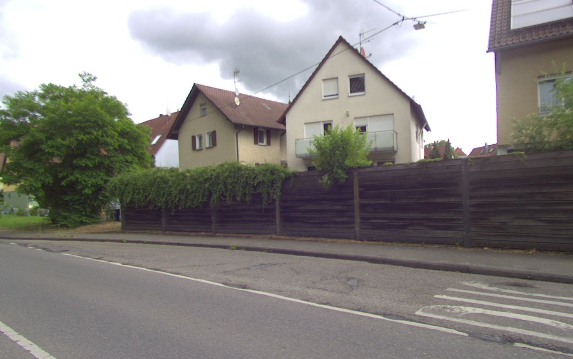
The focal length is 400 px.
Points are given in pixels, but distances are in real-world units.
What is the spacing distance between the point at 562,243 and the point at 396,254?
3286 mm

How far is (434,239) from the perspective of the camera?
377 inches

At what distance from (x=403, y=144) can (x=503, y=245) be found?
1566 cm

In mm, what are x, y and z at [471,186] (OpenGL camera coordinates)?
(4301, -158, -9023)

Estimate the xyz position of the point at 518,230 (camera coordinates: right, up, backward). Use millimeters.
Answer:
(4987, -1063, -8267)

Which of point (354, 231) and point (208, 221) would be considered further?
point (208, 221)

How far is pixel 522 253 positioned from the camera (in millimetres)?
7945

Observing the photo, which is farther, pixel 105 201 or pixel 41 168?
pixel 105 201

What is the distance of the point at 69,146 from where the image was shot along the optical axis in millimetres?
18305

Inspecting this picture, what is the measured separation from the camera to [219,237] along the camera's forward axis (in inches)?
535

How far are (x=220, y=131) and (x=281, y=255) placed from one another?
69.4 feet

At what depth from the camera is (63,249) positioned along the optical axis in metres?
13.8

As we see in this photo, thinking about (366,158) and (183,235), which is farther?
(183,235)

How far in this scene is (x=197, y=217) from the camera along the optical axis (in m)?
15.3

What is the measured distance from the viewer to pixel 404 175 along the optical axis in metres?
10.1

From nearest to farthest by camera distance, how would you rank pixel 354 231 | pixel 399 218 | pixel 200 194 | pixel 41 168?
pixel 399 218
pixel 354 231
pixel 200 194
pixel 41 168

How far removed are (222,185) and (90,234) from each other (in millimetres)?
7997

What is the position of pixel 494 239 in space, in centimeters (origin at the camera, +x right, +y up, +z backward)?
(465, -130, -862)

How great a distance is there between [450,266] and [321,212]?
198 inches

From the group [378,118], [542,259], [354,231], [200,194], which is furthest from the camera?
[378,118]

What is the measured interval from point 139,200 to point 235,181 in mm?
5858

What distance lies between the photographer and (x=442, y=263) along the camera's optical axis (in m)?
7.41

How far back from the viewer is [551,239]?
784cm
